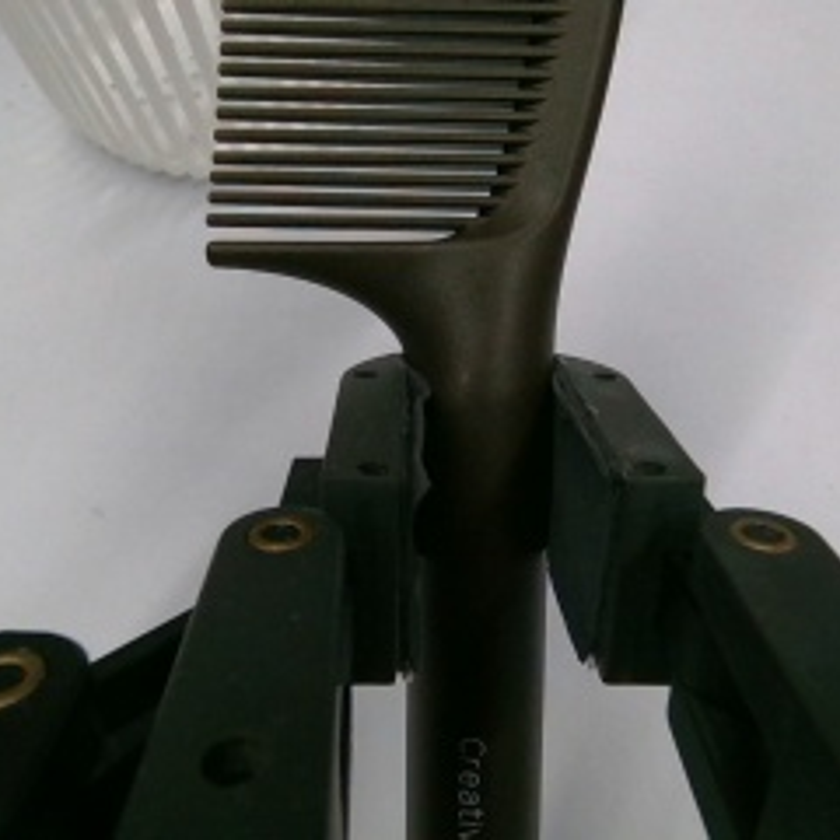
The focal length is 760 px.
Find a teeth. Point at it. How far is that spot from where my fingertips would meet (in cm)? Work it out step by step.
Where the fingertips would meet: at (495, 433), depth ≈ 11.2 cm
Teeth: at (383, 96), depth ≈ 9.0 cm
Ahead = object depth − fingertip depth = 9.0 − 11.2 = -2.2 cm
Right of the fingertips ≈ -1.5 cm
Down from the fingertips ≈ -4.1 cm
Straight-line distance = √(ahead² + right² + down²) = √((-2.2)² + (-1.5)² + (-4.1)²) = 4.9 cm
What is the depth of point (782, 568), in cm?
6.8
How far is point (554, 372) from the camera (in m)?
0.102
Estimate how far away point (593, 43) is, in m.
0.091
